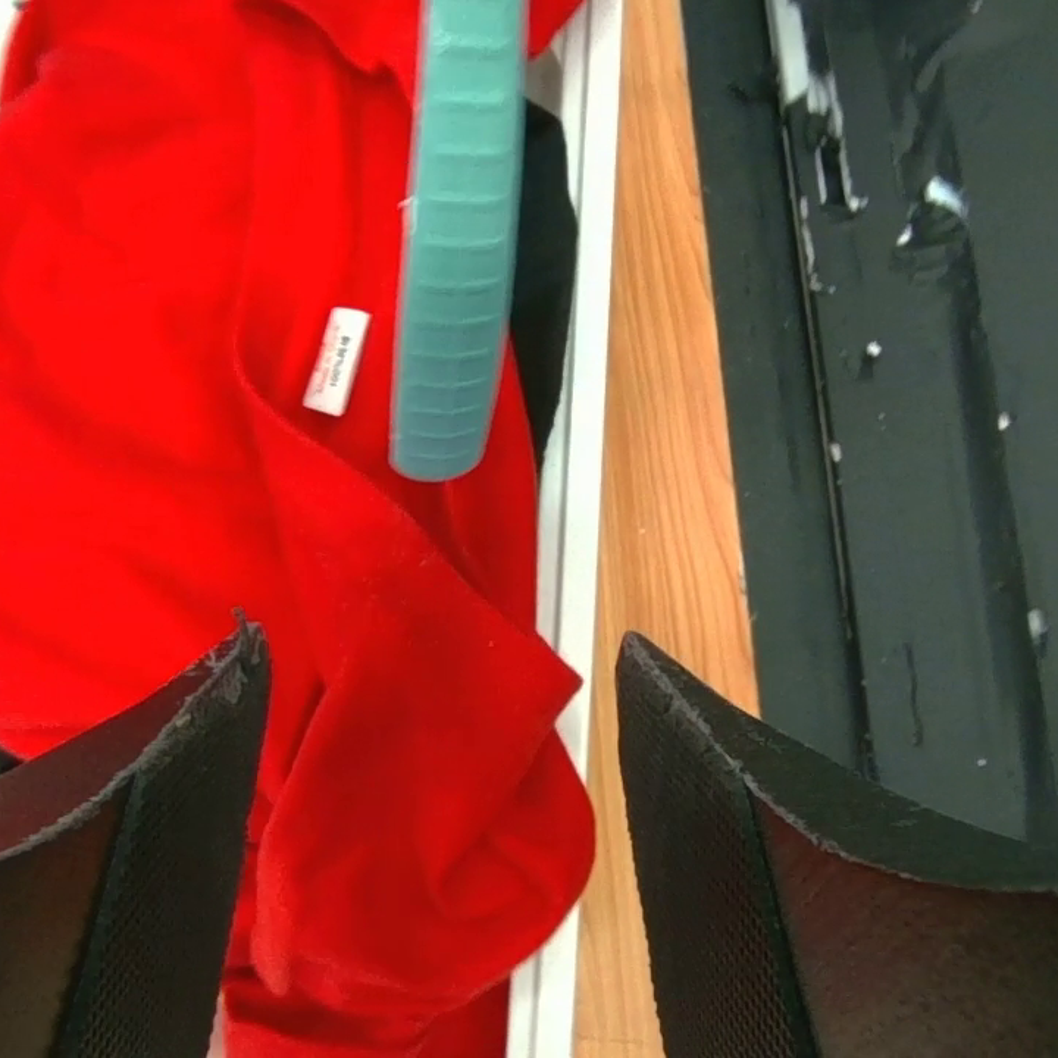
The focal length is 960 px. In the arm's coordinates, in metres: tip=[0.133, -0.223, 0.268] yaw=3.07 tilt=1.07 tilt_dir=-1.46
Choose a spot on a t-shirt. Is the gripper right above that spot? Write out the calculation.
T-shirt: pixel (112, 443)
Spot straight below the gripper: (514, 669)
Error right in the picture ≈ -0.108 m
Error up in the picture ≈ 0.057 m
Picture right, in the arm's axes = (cos(yaw), sin(yaw)) = (cos(3.07), sin(3.07)) = (-0.997, 0.072)
Picture up, in the arm's axes = (-sin(yaw), cos(yaw)) = (-0.072, -0.997)
Move = error right · picture right + error up · picture up = -0.108 · (-0.997, 0.072) + 0.057 · (-0.072, -0.997) = (0.104, -0.065) m
Target = tip + move = (0.133, -0.223) + (0.104, -0.065) = (0.237, -0.288) m
Distance to move = √(0.104² + (-0.065)²) = 0.123 m
Lined up (within 0.02 m)? 0.123 ≥ 0.02, so no
